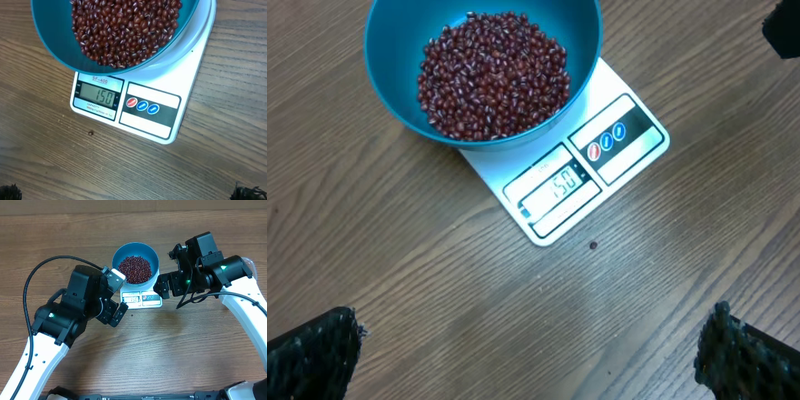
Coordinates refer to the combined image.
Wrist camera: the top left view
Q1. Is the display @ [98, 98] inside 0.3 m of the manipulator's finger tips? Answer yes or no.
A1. Yes

